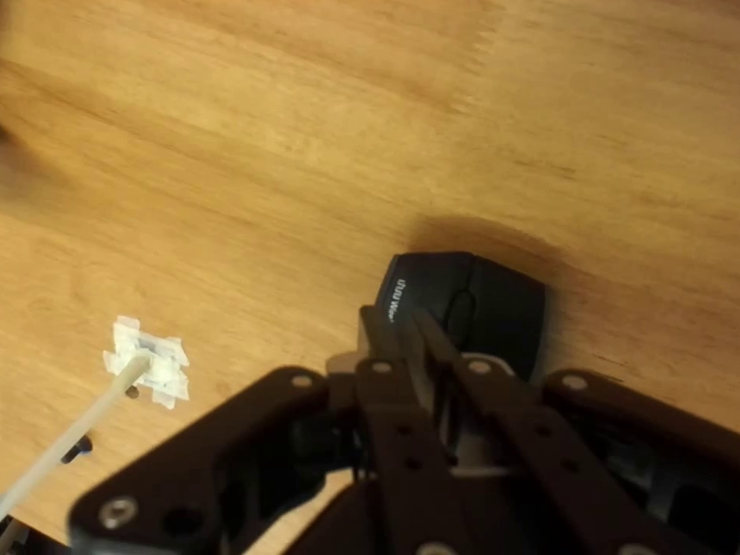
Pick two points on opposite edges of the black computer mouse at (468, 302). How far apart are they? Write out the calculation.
True size ≈ 5.5 cm
Edge pixels: (389, 269), (541, 334)
Apparent size = √((541 − 389)² + (334 − 269)²) = 165 px
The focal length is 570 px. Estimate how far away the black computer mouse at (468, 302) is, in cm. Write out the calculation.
Depth = focal length × true size ÷ apparent size = 570 × 5.5 ÷ 165 = 19.0 cm
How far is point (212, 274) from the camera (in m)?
0.25
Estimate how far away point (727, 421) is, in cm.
19.7
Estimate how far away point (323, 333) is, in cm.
23.9
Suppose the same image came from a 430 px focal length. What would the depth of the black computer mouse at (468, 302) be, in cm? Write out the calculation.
Depth = focal length × true size ÷ apparent size = 430 × 5.5 ÷ 165 = 14.3 cm
